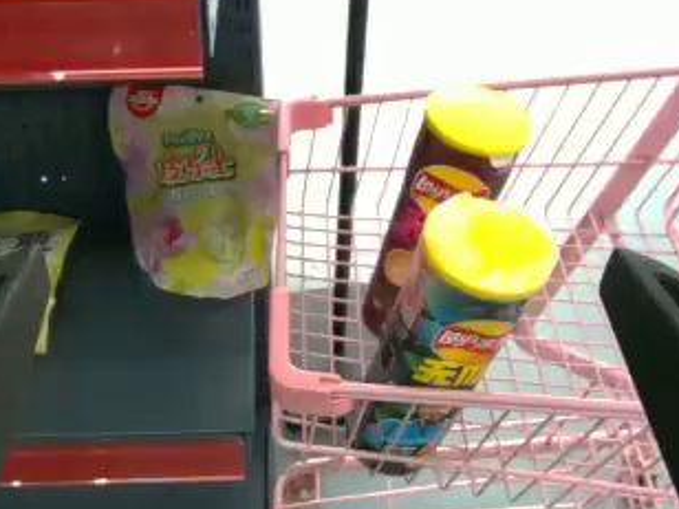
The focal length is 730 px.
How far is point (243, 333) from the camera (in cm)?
72.9
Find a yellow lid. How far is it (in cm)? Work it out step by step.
Position in the image: (492, 252)
Edge pixels: (423, 226), (549, 274)
Span in pixels = sqrt((549 - 423)**2 + (274 - 226)**2) = 135 px
True span ~ 6.6 cm
Distance from the camera = focal length * true span / span in pixels = 730 * 6.6 / 135 = 35.7 cm
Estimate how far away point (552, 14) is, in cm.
229.1
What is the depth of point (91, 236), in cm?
82.0
